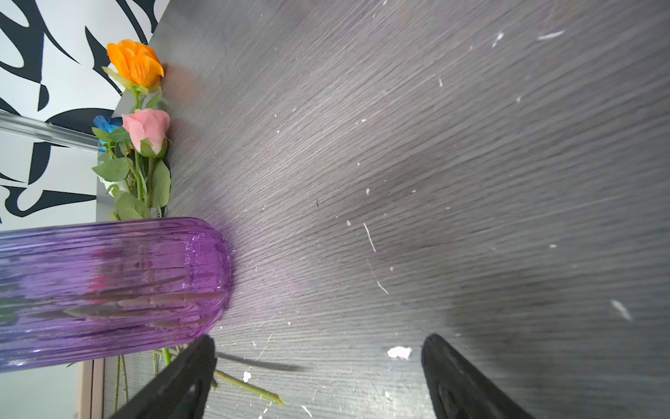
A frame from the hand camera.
Seen from the camera, would moving rightward make the gripper's sideways miss of the purple vase worse? Yes.
A curtain is lowered over the photo from its top edge. Which of the purple vase or the orange rose at column 136, row 61 gets covered first? The orange rose.
If the camera faces along -z, as in OpenGL, which would have the larger z coordinate, the purple vase or the orange rose at column 136, row 61? The purple vase.
If the left and right halves of the photo were swapped, would the purple vase end up in the right half? Yes.
Were both items moved onto the same ray from the camera without changing their distances, which would be the occluder, the purple vase or the orange rose at column 136, row 61? The purple vase.
